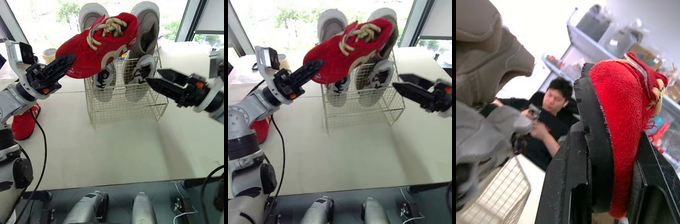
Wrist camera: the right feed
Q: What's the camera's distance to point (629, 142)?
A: 0.063 m
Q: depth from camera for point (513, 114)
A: 0.274 m
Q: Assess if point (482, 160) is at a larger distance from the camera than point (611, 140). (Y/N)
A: Y
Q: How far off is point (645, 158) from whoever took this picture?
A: 0.062 m
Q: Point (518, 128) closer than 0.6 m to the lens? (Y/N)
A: Y
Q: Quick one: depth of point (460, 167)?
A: 0.153 m
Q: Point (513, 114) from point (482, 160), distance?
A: 0.132 m
